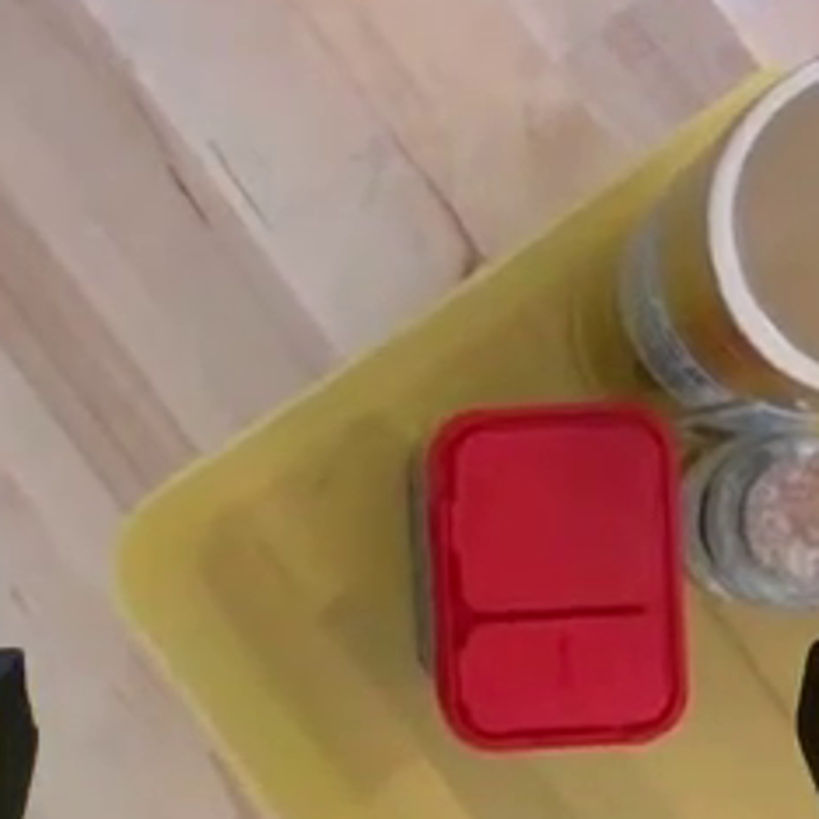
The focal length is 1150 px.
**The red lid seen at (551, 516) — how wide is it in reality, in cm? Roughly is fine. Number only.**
5

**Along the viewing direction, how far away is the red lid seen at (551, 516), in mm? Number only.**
215

